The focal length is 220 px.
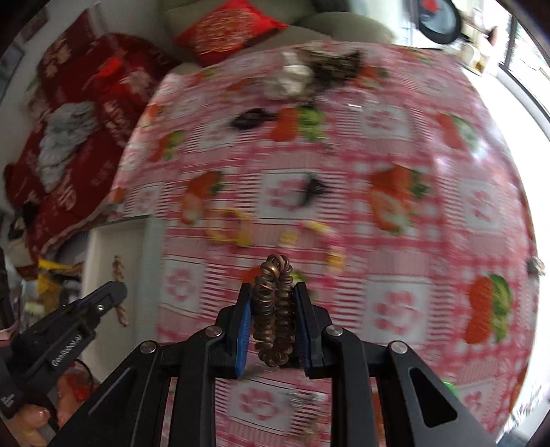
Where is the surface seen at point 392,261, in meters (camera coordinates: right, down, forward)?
(0.117, 0.036, 0.192)

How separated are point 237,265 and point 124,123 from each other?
0.969m

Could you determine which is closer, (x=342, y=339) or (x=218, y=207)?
(x=342, y=339)

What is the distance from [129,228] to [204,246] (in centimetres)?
16.5

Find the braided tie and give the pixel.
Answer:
(119, 268)

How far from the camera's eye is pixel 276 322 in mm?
106

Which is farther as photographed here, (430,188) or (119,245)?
(119,245)

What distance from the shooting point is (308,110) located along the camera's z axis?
295 millimetres

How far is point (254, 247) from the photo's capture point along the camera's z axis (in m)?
0.241

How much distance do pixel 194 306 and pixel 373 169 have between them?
10.59 inches

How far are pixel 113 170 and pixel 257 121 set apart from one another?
1060mm

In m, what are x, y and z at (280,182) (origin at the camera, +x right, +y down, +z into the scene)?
(0.006, -0.050, 0.261)

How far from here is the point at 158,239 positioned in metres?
0.272

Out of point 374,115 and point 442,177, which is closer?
point 442,177

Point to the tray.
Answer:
(108, 242)

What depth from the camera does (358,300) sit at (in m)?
0.189

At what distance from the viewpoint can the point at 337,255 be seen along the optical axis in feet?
0.694

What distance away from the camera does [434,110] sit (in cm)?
23.4

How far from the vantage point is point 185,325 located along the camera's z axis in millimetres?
231
